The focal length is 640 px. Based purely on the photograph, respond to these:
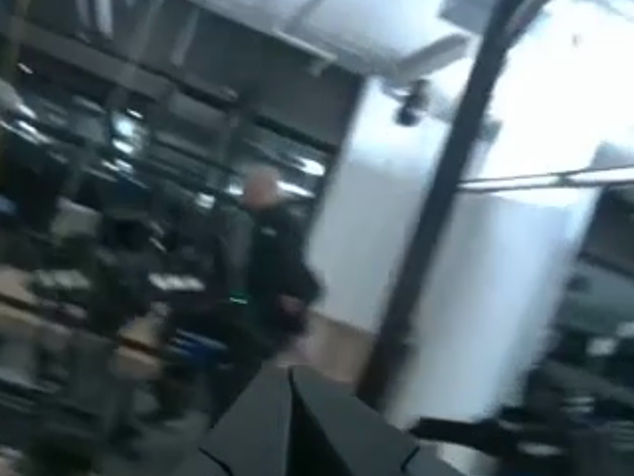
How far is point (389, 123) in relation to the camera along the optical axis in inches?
198.31

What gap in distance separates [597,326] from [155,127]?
367.9 centimetres

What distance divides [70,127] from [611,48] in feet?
11.215

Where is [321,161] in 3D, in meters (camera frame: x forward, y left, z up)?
(4.957, -0.018, 0.574)

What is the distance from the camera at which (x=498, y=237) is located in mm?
4766

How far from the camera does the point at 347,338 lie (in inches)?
191.44

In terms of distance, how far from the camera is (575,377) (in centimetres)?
511.9

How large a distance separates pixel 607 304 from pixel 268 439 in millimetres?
5610

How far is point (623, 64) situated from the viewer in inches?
140.19

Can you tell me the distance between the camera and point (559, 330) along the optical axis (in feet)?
16.856

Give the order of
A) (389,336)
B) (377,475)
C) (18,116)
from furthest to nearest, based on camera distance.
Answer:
(18,116)
(389,336)
(377,475)

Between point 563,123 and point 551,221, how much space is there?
806 mm

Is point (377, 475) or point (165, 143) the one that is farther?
point (165, 143)

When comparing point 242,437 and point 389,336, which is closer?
point 242,437

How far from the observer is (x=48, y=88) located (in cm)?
447.0

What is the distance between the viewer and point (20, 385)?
2.873 m

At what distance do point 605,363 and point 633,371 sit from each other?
0.222 m

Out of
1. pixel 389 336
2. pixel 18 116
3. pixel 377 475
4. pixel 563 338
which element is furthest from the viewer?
pixel 563 338

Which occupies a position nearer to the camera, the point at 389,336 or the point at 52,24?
the point at 389,336

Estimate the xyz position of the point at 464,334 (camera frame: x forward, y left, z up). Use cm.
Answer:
(473.0, -103.3, -69.2)

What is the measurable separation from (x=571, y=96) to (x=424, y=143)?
1289 millimetres

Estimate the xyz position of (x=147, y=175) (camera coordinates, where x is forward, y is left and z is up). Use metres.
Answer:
(4.659, 1.260, 0.461)

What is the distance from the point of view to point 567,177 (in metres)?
3.900
